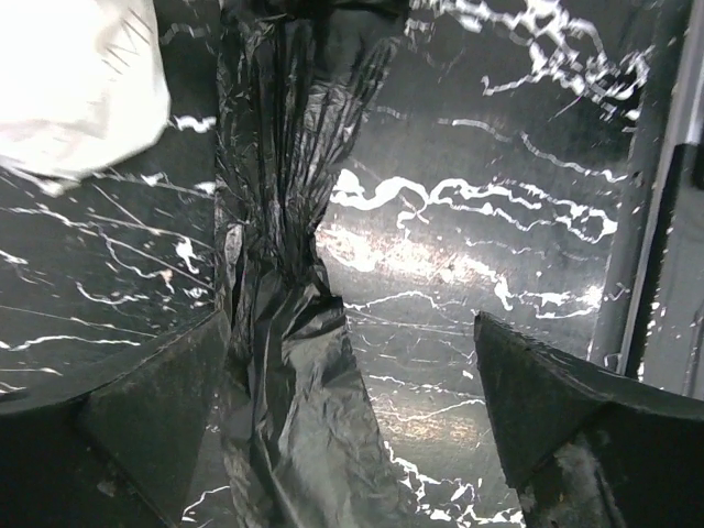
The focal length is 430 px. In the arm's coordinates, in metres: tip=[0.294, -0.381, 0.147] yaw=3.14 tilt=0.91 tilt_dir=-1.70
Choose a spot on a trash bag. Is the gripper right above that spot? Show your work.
Trash bag: at (301, 66)
Spot straight below the gripper: (319, 304)
Error right in the image ≈ -0.013 m
Error up in the image ≈ 0.149 m
Image right, in the arm's axes = (cos(yaw), sin(yaw)) = (cos(3.14), sin(3.14)) = (-1.000, 0.002)
Image up, in the arm's axes = (-sin(yaw), cos(yaw)) = (-0.002, -1.000)
Move = error right × image right + error up × image up = -0.013 × (-1.000, 0.002) + 0.149 × (-0.002, -1.000) = (0.013, -0.149) m
Target = tip + move = (0.294, -0.381) + (0.013, -0.149) = (0.307, -0.530) m
Distance to move = √(0.013² + (-0.149)²) = 0.150 m
Lined up (within 0.02 m)? 0.150 ≥ 0.02, so no
